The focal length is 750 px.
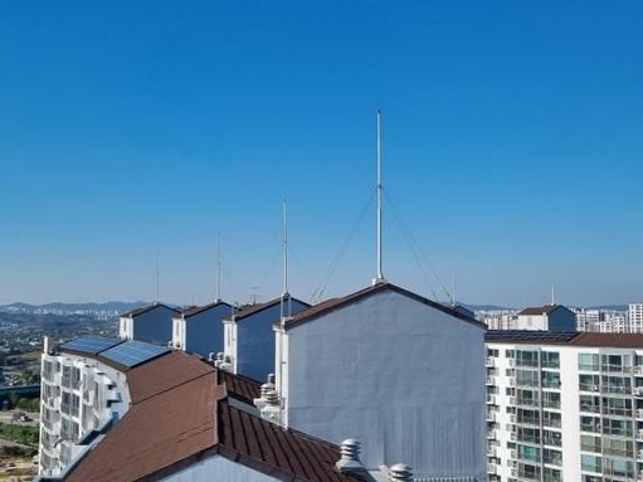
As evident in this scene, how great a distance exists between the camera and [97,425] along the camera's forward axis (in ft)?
95.8

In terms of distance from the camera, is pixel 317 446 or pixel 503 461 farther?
pixel 503 461

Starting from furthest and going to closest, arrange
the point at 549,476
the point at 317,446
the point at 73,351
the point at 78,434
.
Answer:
the point at 549,476
the point at 73,351
the point at 78,434
the point at 317,446

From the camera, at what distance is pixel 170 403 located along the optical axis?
18.7 metres

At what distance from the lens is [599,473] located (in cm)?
5235

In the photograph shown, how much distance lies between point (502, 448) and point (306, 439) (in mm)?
47377

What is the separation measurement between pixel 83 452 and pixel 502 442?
156 ft

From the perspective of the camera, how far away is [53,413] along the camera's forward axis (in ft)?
160

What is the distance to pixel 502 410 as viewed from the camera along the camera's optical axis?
196ft

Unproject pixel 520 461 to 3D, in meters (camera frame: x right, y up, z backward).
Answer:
(15.39, -17.05, -57.70)

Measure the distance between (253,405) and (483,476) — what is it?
19.7 feet

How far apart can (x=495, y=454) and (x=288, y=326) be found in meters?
47.5

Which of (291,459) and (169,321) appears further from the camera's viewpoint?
(169,321)

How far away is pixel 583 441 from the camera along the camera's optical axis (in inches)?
2098

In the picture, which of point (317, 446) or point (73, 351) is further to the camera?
point (73, 351)

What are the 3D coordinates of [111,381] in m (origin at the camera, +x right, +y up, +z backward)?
(-8.74, -5.87, -31.30)

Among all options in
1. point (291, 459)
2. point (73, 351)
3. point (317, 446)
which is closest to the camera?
point (291, 459)

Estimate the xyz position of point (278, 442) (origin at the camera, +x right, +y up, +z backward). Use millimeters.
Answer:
(-780, -3672, -13662)

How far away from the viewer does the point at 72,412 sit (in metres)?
41.6

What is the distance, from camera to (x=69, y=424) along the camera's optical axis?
4182 centimetres

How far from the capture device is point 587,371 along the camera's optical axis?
53451 millimetres

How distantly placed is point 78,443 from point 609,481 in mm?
42912

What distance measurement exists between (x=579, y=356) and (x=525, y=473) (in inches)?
422
